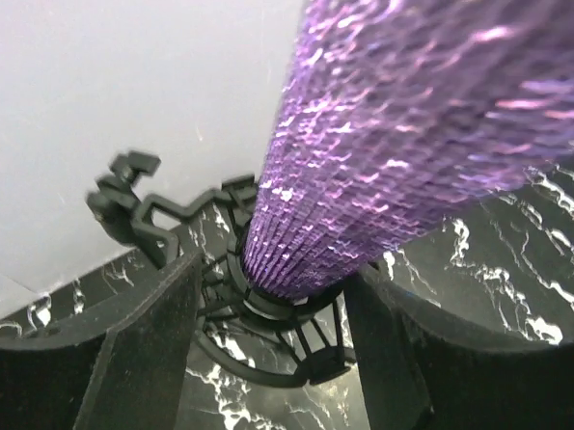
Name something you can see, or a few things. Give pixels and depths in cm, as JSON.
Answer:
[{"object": "microphone", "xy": [390, 137], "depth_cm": 6.0}]

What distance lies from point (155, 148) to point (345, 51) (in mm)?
364

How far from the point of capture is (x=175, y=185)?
448mm

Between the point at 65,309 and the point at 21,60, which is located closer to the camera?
the point at 21,60

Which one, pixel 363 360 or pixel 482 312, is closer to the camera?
pixel 363 360

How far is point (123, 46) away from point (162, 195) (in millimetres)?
192

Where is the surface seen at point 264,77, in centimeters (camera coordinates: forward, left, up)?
(39.6, 2.3, 14.4)

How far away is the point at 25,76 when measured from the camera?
0.265 m

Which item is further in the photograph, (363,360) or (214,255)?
(214,255)

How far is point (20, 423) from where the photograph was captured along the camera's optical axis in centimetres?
5.0

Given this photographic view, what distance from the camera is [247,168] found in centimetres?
50.1

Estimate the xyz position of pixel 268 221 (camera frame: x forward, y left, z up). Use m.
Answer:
(0.108, 0.005, -0.002)

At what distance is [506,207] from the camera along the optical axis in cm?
51.3

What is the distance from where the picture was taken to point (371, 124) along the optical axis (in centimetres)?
6.1

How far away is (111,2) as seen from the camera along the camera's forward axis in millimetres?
260

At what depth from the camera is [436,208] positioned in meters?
0.069

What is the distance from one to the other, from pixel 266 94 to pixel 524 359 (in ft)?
1.325

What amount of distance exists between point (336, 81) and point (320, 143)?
0.044ft
